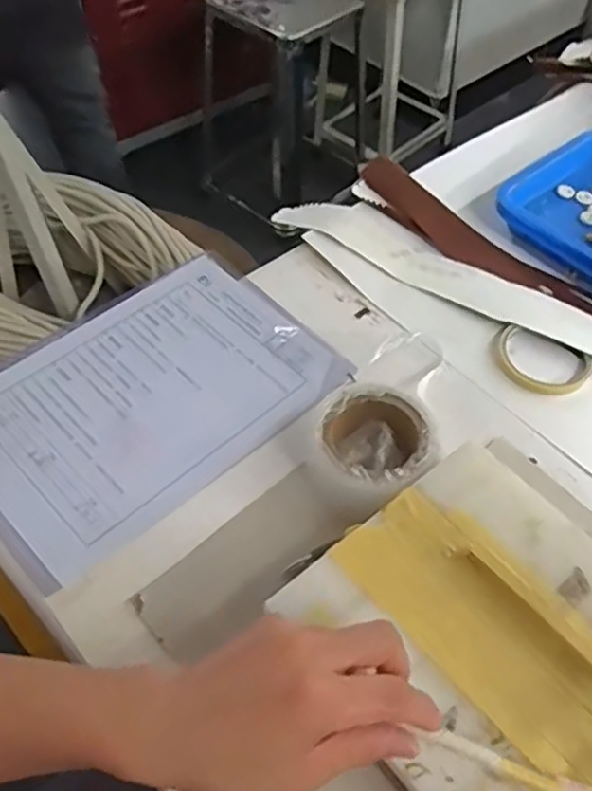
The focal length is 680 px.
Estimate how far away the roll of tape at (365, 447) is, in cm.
54.7
